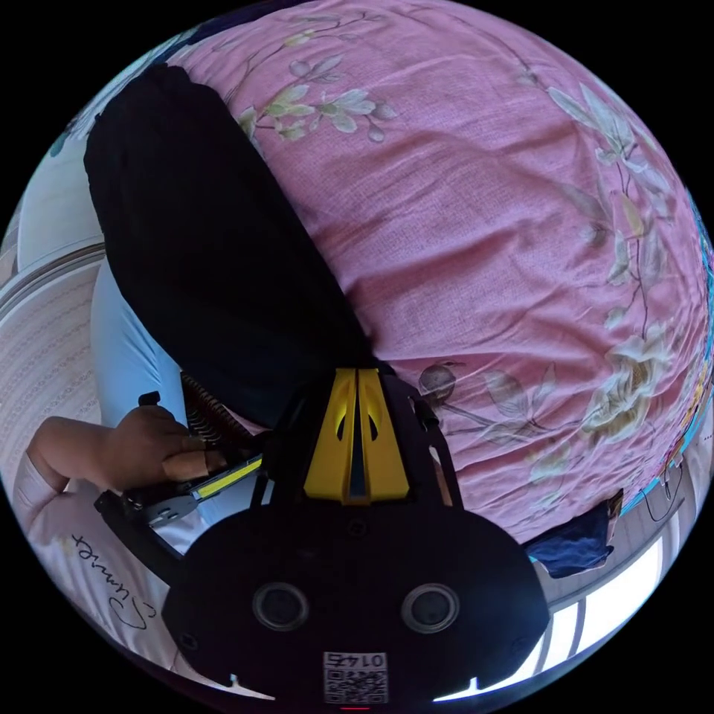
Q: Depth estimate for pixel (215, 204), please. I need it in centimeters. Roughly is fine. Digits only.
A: 10
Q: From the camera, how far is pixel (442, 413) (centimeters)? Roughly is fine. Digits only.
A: 16
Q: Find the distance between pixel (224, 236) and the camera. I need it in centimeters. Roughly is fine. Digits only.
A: 11
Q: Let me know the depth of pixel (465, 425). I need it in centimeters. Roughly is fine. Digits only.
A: 16
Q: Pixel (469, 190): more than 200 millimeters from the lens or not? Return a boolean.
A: false
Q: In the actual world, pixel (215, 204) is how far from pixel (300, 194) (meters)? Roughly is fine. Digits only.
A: 0.07
